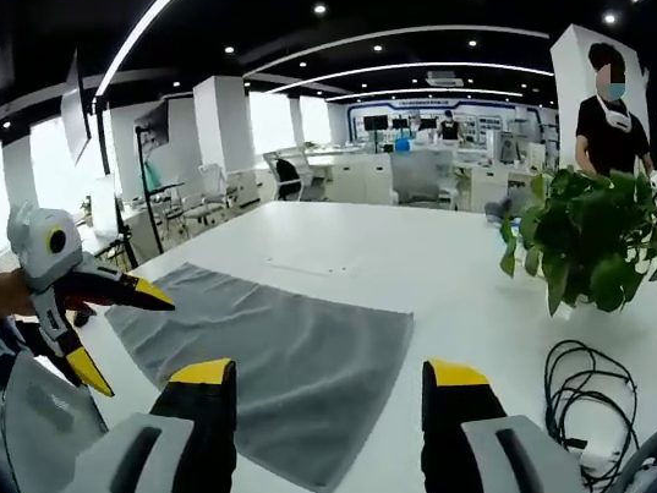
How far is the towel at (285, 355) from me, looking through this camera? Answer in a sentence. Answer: The camera is separated from the towel at (285, 355) by 1.3 feet.
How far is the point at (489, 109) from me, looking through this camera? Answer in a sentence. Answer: The camera is separated from the point at (489, 109) by 16.1 feet.
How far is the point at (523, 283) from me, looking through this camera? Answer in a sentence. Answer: The camera is separated from the point at (523, 283) by 1.6 feet.
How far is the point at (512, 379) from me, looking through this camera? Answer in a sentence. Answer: The camera is separated from the point at (512, 379) by 0.9 feet.
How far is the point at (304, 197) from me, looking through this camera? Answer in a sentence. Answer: The camera is separated from the point at (304, 197) by 8.8 feet.
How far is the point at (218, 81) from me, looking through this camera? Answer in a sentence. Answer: The camera is separated from the point at (218, 81) by 12.0 feet.
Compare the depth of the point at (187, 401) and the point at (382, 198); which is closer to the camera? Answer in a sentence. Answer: Weighing the point at (187, 401) against the point at (382, 198) for camera distance, the nearer is the point at (187, 401).
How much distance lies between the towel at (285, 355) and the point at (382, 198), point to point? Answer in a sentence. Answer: The distance separating the towel at (285, 355) and the point at (382, 198) is roughly 8.4 feet.
